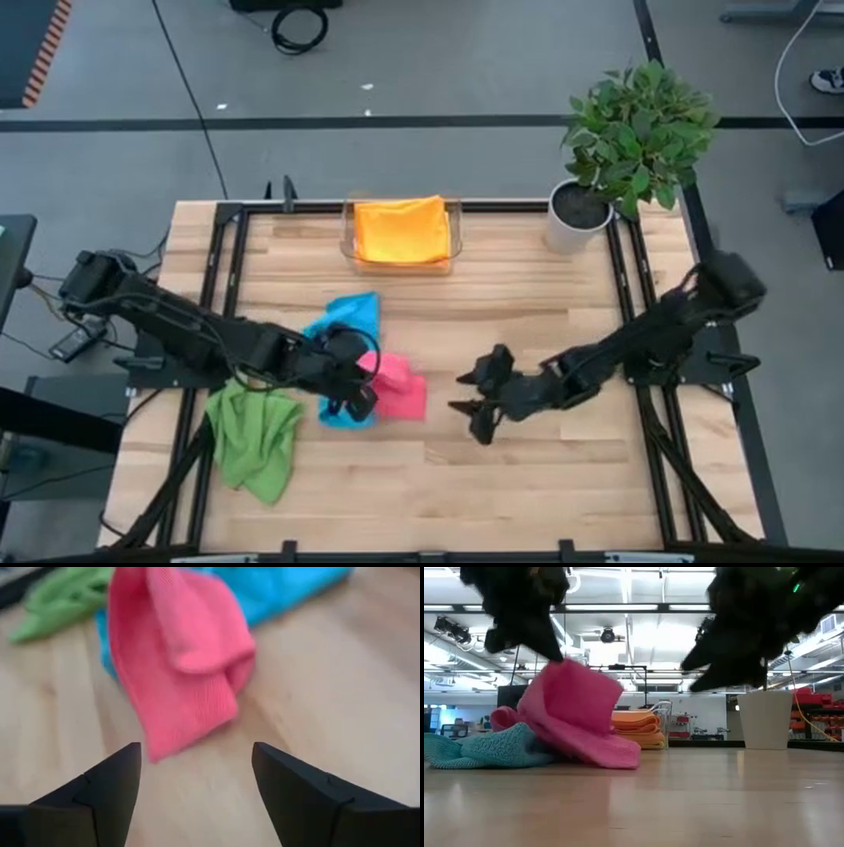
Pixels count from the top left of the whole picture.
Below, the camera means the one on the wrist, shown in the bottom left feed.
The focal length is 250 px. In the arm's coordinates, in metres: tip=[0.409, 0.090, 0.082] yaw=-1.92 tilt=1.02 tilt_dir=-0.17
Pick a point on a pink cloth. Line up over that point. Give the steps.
Pink cloth: pixel (179, 652)
Going straight down, the gripper lands at: (227, 807)
Error right in the picture ~ -0.020 m
Error up in the picture ~ 0.109 m
Picture right, in the arm's axes = (cos(yaw), sin(yaw)) = (cos(-1.92), sin(-1.92)) = (-0.342, -0.940)
Picture up, in the arm's axes = (-sin(yaw), cos(yaw)) = (0.940, -0.342)
Move = error right * picture right + error up * picture up = -0.020 * (-0.342, -0.940) + 0.109 * (0.940, -0.342) = (0.109, -0.018) m
Target = tip + move = (0.409, 0.090) + (0.109, -0.018) = (0.518, 0.072) m
Distance to move = sqrt(0.109**2 + (-0.018)**2) = 0.110 m
Lined up to begin with (within 0.02 m)? 0.110 >= 0.02, so no
